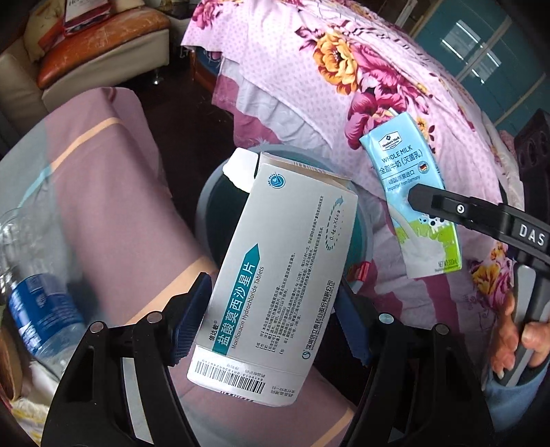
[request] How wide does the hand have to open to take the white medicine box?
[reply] about 2.3 in
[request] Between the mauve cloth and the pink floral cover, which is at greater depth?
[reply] the pink floral cover
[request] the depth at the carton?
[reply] about 5.0 in
